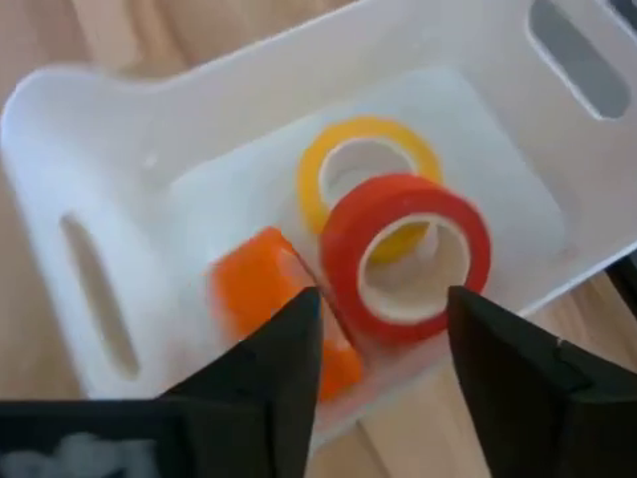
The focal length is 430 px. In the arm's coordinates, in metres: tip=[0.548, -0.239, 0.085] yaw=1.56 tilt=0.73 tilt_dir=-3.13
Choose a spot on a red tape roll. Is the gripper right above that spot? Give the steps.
Red tape roll: pixel (405, 259)
Where the gripper would land: (385, 343)
Offset right in the image ~ 0.010 m
Offset up in the image ~ 0.034 m
Image right, in the arm's axes = (cos(yaw), sin(yaw)) = (cos(1.56), sin(1.56)) = (0.011, 1.000)
Image up, in the arm's axes = (-sin(yaw), cos(yaw)) = (-1.000, 0.011)
Move = offset right * image right + offset up * image up = 0.010 * (0.011, 1.000) + 0.034 * (-1.000, 0.011) = (-0.034, 0.010) m
Target = tip + move = (0.548, -0.239) + (-0.034, 0.010) = (0.514, -0.229) m
Distance to move = sqrt((-0.034)**2 + 0.010**2) = 0.035 m
Lined up (within 0.02 m)? 0.035 >= 0.02, so no
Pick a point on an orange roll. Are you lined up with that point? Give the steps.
Orange roll: pixel (268, 287)
Where the gripper would land: (385, 343)
Offset right in the image ~ -0.040 m
Offset up in the image ~ 0.016 m
Image right, in the arm's axes = (cos(yaw), sin(yaw)) = (cos(1.56), sin(1.56)) = (0.011, 1.000)
Image up, in the arm's axes = (-sin(yaw), cos(yaw)) = (-1.000, 0.011)
Move = offset right * image right + offset up * image up = -0.040 * (0.011, 1.000) + 0.016 * (-1.000, 0.011) = (-0.016, -0.040) m
Target = tip + move = (0.548, -0.239) + (-0.016, -0.040) = (0.532, -0.279) m
Distance to move = sqrt((-0.016)**2 + (-0.040)**2) = 0.043 m
Lined up (within 0.02 m)? 0.043 >= 0.02, so no
